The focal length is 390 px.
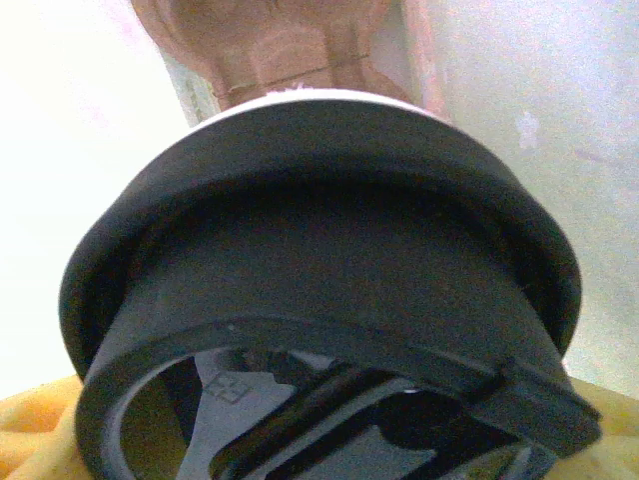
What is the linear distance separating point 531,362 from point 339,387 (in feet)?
0.094

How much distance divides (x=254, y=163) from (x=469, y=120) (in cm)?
19.7

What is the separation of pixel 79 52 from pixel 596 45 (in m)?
0.268

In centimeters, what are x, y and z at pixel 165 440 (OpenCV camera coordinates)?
(-3.2, 4.2, 8.1)

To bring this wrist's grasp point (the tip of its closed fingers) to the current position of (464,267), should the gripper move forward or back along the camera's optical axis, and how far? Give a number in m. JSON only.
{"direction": "back", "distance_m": 0.036}

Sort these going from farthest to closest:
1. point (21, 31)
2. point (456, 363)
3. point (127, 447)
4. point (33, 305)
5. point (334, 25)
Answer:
1. point (33, 305)
2. point (21, 31)
3. point (334, 25)
4. point (127, 447)
5. point (456, 363)

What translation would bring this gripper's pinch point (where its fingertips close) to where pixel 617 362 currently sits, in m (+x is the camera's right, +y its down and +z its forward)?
(0.240, 0.065, 0.219)

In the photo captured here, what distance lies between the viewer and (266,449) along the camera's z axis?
0.070m

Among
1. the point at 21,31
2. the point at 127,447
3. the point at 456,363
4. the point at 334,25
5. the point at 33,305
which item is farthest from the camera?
the point at 33,305

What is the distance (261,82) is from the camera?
18.1 cm

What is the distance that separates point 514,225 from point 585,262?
0.250 meters

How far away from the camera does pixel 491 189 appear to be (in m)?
0.061

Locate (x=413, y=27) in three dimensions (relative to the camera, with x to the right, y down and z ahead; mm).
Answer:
(48, -106, 195)

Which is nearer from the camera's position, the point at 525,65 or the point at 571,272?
the point at 571,272

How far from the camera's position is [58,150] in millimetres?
228

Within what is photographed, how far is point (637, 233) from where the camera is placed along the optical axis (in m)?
0.255

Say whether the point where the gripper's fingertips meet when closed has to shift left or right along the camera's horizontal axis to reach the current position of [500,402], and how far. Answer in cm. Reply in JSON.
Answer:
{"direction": "right", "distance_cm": 2.1}

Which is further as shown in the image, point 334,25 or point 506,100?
point 506,100

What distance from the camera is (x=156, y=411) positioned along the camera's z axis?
0.072m

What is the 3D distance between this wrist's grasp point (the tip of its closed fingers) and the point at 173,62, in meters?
0.185

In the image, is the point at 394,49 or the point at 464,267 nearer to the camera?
the point at 464,267

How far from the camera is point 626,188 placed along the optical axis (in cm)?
23.9

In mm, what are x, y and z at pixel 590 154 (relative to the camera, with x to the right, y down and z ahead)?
(161, -50, 229)

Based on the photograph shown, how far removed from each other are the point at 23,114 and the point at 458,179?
9.92 inches

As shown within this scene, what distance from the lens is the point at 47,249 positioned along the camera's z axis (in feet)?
0.858

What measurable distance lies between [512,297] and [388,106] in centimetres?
3.8

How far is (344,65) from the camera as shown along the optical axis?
0.179m
